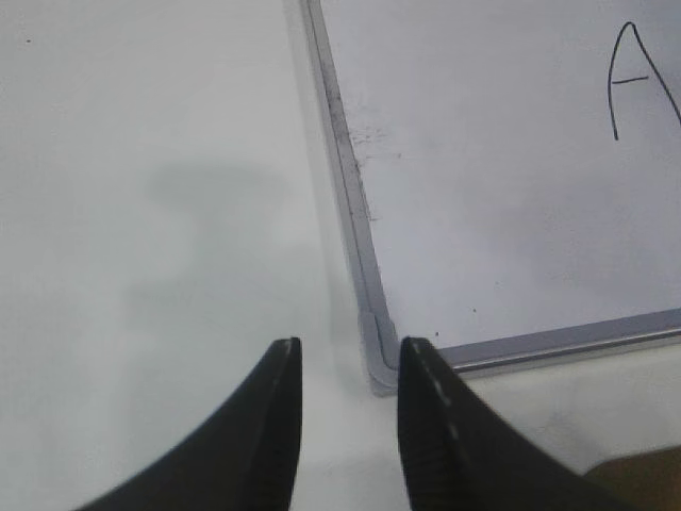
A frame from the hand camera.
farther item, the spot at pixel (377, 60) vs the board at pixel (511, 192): The spot at pixel (377, 60).
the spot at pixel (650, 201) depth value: 35 centimetres.
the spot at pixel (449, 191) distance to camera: 37 centimetres.
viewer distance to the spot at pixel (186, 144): 41 centimetres.
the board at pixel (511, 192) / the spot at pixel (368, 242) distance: 11 centimetres.
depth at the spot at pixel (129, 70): 46 centimetres.
